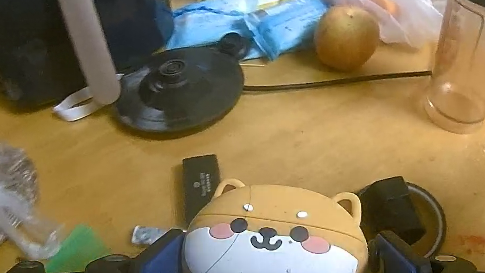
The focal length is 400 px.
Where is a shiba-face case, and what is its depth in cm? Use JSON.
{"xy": [275, 255], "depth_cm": 12.3}
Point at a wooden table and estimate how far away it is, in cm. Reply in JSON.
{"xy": [338, 138], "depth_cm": 38.5}
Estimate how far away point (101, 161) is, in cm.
36.6
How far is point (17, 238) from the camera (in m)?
0.273
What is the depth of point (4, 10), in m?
0.320
